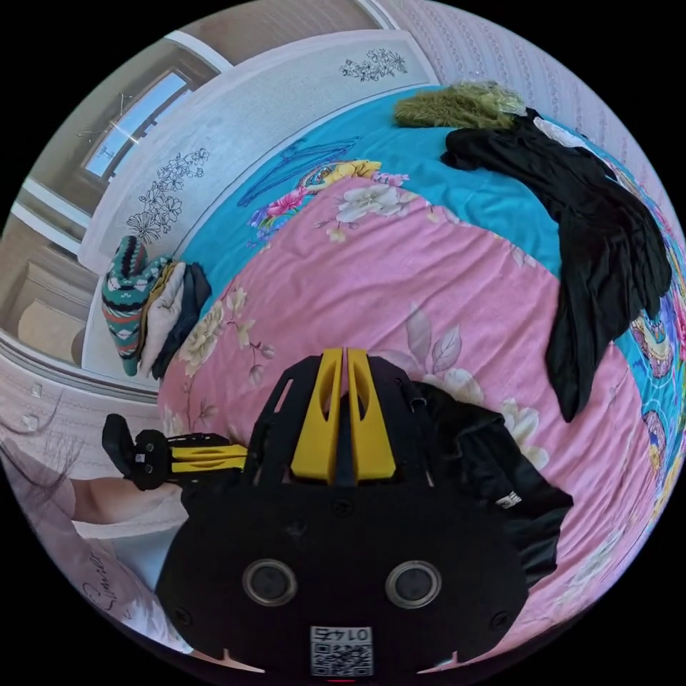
The estimated distance from the surface at (451, 383) to the surface at (320, 203) is 0.436 m.
Seen from the camera, the surface at (451, 383) lies at a depth of 0.201 m.
Measured point to point, the surface at (435, 281) and the surface at (401, 241) are 0.089 m apart.
Taking depth into account, the surface at (391, 325) and the surface at (310, 284) are 0.154 m apart.
Seen from the camera, the surface at (435, 281) lies at a depth of 0.236 m.
The depth of the surface at (401, 241) is 0.268 m.
From the lens, the surface at (412, 201) is about 0.280 m away.
